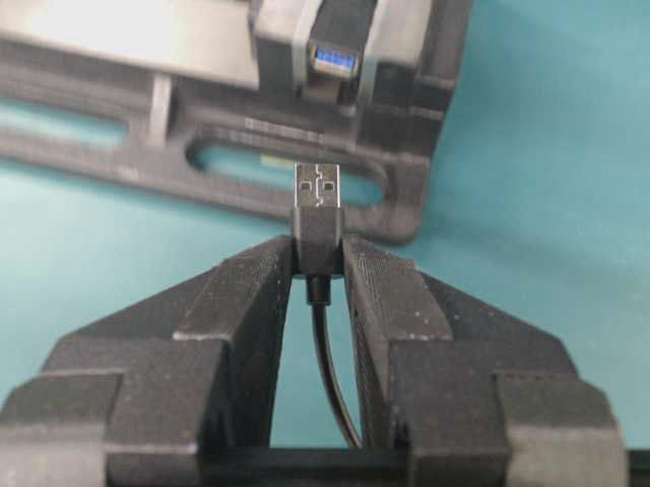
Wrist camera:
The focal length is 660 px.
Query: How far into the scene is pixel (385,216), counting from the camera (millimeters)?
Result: About 232 millimeters.
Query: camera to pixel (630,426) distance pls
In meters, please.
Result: About 0.210 meters.
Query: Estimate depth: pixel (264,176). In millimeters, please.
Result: About 247 millimeters.
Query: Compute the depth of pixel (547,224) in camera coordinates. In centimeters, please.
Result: About 24.7 centimeters.
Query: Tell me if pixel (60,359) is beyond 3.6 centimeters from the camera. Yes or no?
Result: Yes.
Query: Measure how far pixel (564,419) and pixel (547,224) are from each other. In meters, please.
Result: About 0.187 meters.
